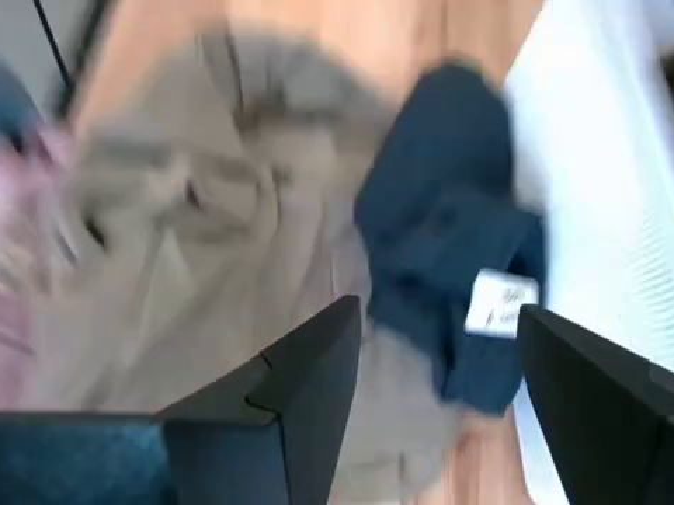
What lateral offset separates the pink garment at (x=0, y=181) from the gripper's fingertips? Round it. Best guess: 11 inches left.
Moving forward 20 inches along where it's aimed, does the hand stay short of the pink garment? no
